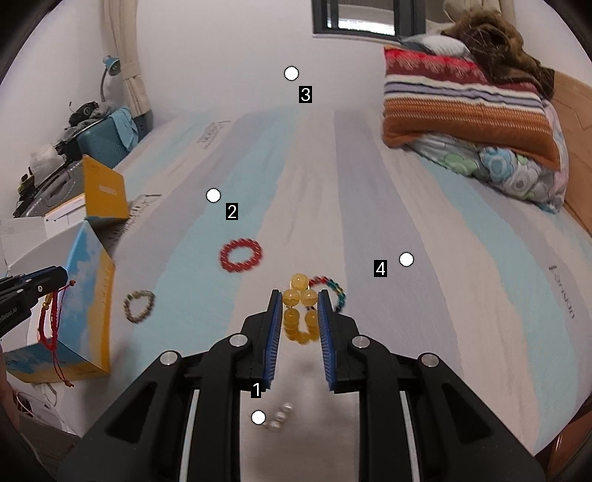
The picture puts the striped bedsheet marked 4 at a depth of 33.8 cm.
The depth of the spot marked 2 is 50.6 cm.
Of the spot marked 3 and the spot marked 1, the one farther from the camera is the spot marked 3.
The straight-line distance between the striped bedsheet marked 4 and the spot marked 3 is 101.8 cm.
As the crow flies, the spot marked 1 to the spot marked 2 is 46.6 cm.
